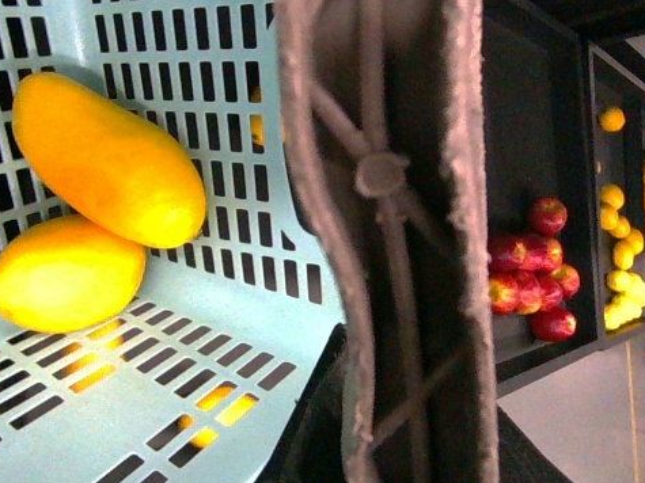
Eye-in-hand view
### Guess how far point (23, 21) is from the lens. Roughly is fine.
11 in

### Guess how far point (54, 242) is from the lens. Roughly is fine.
11 in

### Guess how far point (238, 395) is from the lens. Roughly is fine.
10 in

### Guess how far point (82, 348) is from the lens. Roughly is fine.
11 in

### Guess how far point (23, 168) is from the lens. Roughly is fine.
12 in

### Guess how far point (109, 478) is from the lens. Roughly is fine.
9 in

